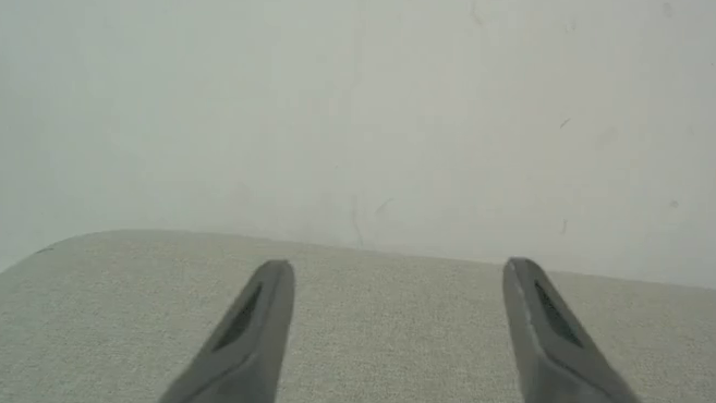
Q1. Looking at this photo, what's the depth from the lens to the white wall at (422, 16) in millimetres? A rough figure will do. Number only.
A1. 581

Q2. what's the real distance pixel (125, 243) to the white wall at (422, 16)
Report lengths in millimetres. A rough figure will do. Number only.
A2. 382

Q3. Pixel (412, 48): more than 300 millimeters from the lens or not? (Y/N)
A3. Y

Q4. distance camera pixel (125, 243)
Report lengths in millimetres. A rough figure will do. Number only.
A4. 531

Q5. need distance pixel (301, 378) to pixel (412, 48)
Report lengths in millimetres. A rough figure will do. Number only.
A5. 395

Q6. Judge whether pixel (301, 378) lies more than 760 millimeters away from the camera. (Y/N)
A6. N

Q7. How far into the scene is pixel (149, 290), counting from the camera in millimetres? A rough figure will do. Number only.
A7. 448

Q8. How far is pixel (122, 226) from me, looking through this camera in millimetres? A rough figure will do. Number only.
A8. 767

